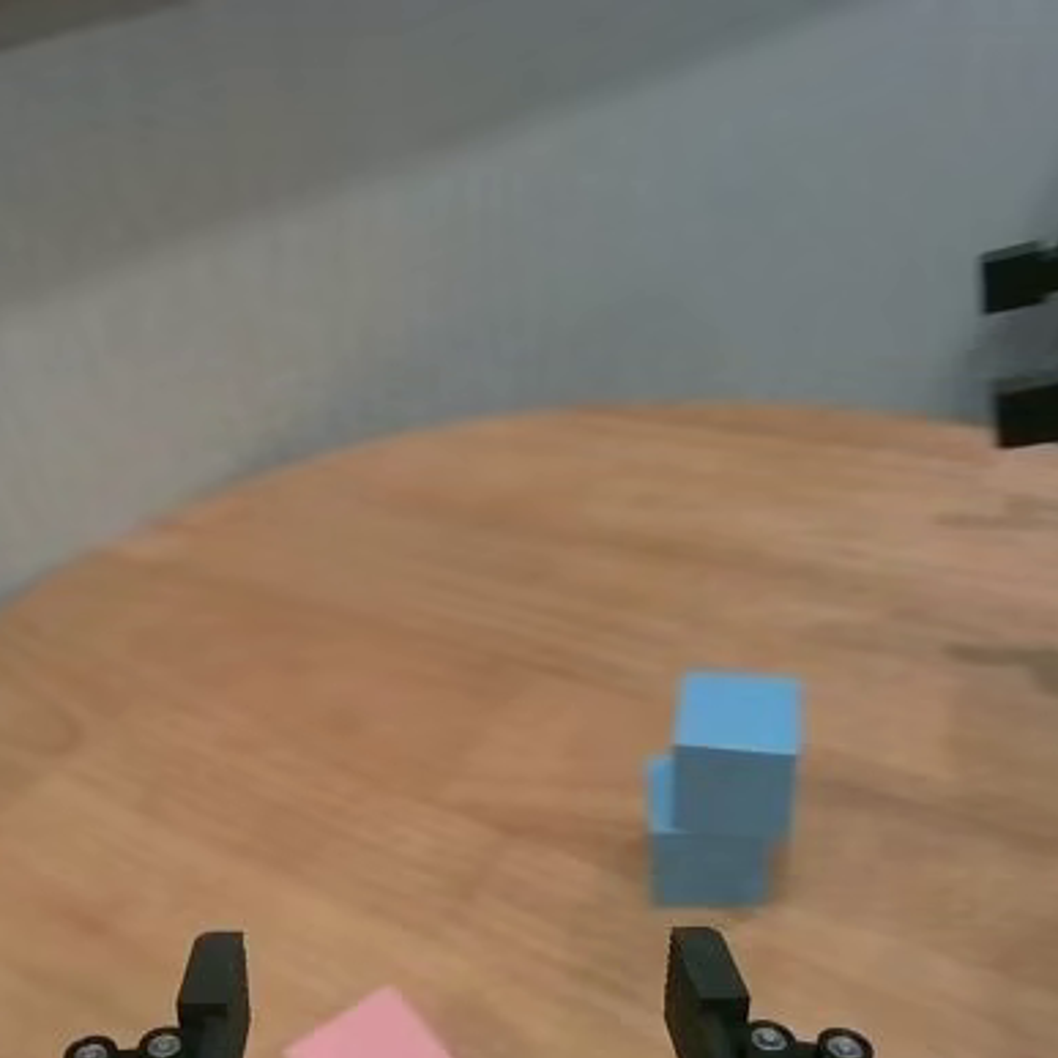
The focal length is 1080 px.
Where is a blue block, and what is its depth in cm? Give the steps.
Position in the image: (739, 723)
Opposite edges: (730, 836), (742, 672)
Span in pixels = √((742 - 730)² + (836 - 672)²) = 164 px
Physical span ≈ 4.2 cm
Depth = focal length × physical span / span in pixels = 1080 × 4.2 / 164 = 27.7 cm
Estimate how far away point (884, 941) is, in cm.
28.0
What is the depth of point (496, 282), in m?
0.626
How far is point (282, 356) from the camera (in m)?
0.550
